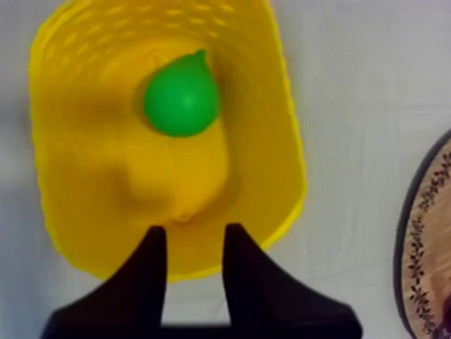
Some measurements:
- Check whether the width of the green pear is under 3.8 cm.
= Nope
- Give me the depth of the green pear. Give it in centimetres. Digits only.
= 27.8
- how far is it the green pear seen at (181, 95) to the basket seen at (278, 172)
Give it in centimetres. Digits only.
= 9.9
